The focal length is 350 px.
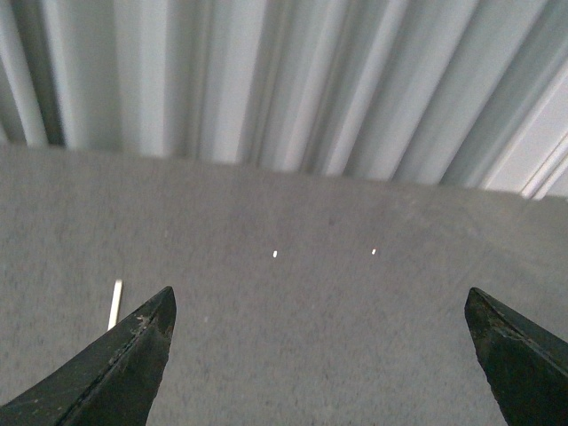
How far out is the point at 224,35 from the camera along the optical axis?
1.833 ft

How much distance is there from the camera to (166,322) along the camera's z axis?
92 millimetres

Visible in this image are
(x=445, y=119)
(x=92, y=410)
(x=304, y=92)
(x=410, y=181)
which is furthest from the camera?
(x=410, y=181)

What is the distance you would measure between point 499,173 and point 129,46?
0.801 metres

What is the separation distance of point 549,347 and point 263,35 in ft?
1.866

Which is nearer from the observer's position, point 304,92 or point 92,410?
point 92,410

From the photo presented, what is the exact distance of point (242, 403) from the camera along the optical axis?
329mm

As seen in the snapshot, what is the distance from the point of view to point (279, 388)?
348mm

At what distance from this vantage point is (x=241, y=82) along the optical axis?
1.925 ft

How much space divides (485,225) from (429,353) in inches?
15.58

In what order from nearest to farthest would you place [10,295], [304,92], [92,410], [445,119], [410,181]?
[92,410], [10,295], [304,92], [445,119], [410,181]

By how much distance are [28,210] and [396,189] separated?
0.637 meters

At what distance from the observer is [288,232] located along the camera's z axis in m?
0.542

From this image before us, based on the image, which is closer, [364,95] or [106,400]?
[106,400]

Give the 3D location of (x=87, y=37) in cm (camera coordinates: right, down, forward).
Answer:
(-28.9, -26.3, 51.3)

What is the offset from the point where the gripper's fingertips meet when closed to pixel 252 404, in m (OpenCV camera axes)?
(-0.038, 0.153, 0.230)

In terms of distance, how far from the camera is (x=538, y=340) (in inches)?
2.98

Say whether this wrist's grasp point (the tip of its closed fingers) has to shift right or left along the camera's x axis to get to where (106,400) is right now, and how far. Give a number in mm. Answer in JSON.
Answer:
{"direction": "left", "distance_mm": 42}

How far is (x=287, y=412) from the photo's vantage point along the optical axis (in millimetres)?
331

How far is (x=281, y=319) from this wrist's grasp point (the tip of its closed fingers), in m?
0.328

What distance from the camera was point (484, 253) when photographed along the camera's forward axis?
0.626 metres

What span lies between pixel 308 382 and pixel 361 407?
58 millimetres

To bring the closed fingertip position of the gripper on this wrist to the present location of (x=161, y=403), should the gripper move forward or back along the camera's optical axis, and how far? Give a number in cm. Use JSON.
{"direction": "forward", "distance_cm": 21.2}

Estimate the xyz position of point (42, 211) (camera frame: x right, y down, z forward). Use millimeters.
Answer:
(-315, -7, 455)

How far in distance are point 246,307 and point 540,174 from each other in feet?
2.532

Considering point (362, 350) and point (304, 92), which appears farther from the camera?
point (304, 92)

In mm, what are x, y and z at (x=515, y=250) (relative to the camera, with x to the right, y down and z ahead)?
(435, 63, 660)
